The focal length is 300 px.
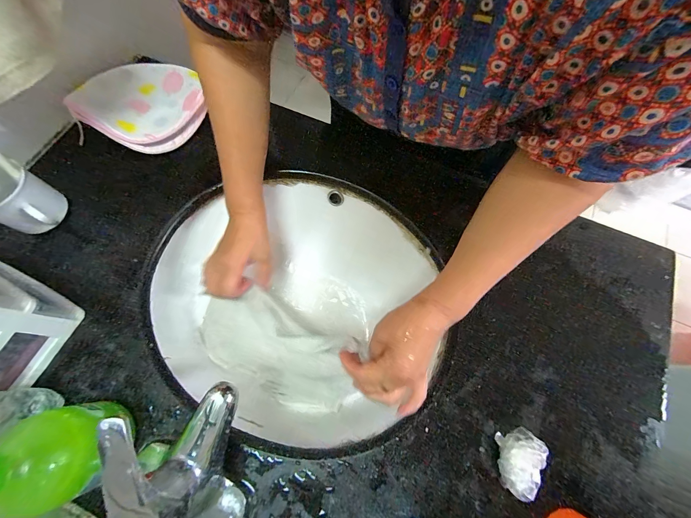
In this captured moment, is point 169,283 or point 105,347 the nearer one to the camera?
point 105,347

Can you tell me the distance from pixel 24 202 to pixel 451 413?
0.593 metres

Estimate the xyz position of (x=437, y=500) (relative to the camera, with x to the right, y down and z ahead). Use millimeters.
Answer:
(99, 261, 326)

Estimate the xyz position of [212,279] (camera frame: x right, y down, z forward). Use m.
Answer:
(-0.181, 0.028, 0.402)

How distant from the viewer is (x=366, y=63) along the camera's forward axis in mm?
267

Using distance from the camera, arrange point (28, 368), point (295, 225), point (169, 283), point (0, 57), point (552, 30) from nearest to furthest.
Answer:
1. point (552, 30)
2. point (0, 57)
3. point (28, 368)
4. point (169, 283)
5. point (295, 225)

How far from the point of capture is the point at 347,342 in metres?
0.355

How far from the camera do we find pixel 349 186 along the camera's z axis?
486 mm

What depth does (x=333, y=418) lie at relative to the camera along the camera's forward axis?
0.464 meters

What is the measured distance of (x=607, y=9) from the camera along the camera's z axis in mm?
142

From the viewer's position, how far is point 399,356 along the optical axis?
308 millimetres

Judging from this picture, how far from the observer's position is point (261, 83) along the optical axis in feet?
1.239

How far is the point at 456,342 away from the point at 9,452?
445 mm

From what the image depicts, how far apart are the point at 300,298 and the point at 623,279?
0.483 metres

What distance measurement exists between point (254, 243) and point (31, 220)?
0.973 feet

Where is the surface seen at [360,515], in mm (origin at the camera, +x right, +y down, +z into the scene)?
(15, 274, 320)

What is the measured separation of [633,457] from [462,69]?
451 millimetres

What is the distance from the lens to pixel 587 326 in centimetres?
40.7

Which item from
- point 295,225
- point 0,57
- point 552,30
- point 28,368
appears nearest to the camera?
point 552,30

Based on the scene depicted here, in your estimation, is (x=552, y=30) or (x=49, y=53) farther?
(x=49, y=53)

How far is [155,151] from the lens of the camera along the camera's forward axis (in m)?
0.467

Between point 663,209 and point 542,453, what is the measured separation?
170.0 centimetres

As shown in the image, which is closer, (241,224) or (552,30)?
(552,30)
